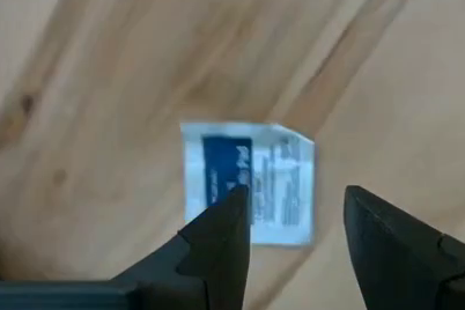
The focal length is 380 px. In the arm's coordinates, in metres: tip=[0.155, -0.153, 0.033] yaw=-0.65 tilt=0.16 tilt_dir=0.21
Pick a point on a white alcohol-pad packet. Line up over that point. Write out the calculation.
White alcohol-pad packet: at (257, 155)
Going straight down, the gripper lands at: (280, 162)
Error right in the picture ≈ -0.009 m
Error up in the picture ≈ 0.003 m
Picture right, in the arm's axes = (cos(yaw), sin(yaw)) = (cos(-0.65), sin(-0.65)) = (0.796, -0.605)
Picture up, in the arm's axes = (-sin(yaw), cos(yaw)) = (0.605, 0.796)
Move = error right × picture right + error up × picture up = -0.009 × (0.796, -0.605) + 0.003 × (0.605, 0.796) = (-0.005, 0.008) m
Goal = tip + move = (0.155, -0.153) + (-0.005, 0.008) = (0.150, -0.145) m
Length of the move = √((-0.005)² + 0.008²) = 0.009 m
Already lined up (within 0.02 m)? 0.009 < 0.02, so yes
